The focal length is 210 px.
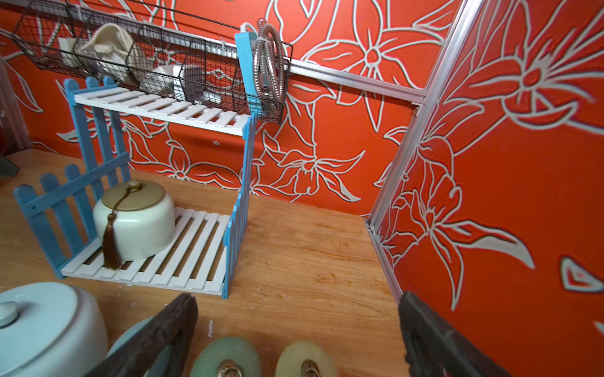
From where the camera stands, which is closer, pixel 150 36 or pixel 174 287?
pixel 174 287

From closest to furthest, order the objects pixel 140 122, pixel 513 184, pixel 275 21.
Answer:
pixel 513 184
pixel 275 21
pixel 140 122

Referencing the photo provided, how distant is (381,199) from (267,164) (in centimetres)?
40.3

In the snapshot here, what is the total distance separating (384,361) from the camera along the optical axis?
37.1 cm

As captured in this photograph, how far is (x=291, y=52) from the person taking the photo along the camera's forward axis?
0.519 metres

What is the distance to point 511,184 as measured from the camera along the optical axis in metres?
0.345

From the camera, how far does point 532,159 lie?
1.062ft

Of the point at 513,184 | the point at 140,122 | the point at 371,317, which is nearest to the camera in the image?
the point at 513,184

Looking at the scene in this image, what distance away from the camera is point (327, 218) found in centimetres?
69.8

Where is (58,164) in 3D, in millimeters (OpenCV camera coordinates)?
(-715, -55, 637)

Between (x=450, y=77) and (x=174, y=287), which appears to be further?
(x=450, y=77)

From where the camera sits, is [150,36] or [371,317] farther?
[150,36]

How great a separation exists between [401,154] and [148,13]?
2.630ft

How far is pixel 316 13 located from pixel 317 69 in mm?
115

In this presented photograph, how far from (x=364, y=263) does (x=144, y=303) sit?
0.486 m

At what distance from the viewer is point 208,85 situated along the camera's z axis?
580mm

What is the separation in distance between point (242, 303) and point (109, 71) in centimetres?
55.3

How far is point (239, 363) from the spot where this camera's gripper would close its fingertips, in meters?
0.226

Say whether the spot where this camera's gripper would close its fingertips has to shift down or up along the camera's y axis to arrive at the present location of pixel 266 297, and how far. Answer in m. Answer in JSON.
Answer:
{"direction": "down", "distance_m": 0.162}

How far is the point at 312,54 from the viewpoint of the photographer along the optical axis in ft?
1.829

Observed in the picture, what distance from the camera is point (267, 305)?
41.0cm

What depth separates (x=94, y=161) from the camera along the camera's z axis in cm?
40.9

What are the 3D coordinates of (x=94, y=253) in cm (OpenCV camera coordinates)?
(-39.5, 12.8, 41.4)

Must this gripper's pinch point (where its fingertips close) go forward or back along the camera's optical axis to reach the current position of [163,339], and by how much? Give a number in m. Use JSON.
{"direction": "back", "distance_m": 0.021}

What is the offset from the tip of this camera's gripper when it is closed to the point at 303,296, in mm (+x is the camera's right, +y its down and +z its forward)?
(16, 170, 346)

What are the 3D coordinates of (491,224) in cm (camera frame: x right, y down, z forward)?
(34.2, 6.6, 36.8)

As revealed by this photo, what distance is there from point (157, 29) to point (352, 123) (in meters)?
0.571
